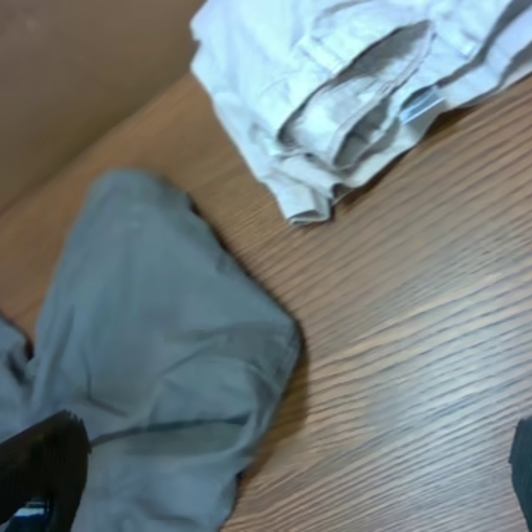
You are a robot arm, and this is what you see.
the cloth located at (x=166, y=352) left/right from fingers: Left 5 inches.
the cloth located at (x=166, y=352) distance to camera: 18 inches.
